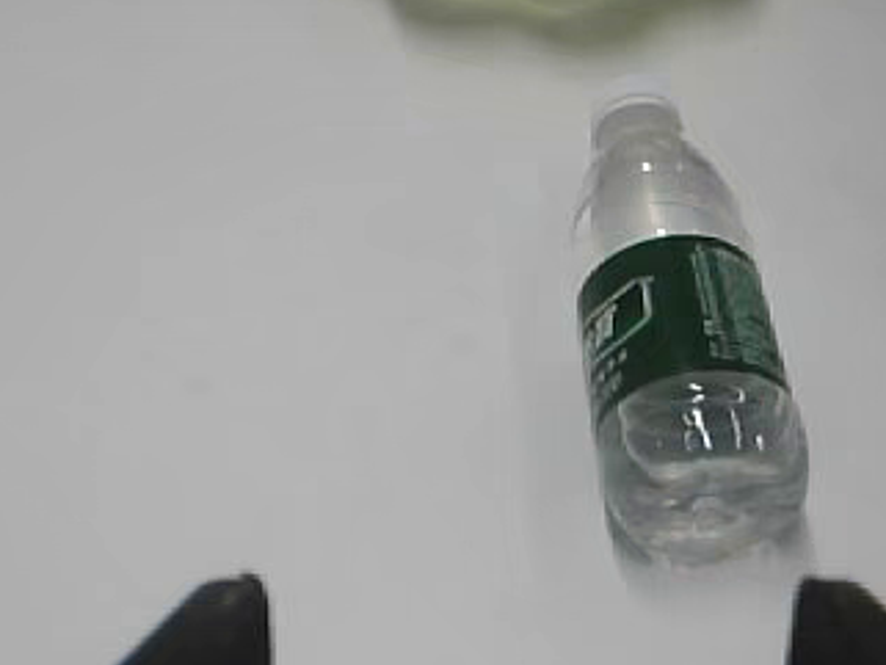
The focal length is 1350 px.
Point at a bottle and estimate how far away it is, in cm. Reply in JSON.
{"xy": [688, 387], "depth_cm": 37.9}
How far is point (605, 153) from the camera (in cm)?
46.5
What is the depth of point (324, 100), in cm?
54.5
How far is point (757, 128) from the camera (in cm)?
53.4
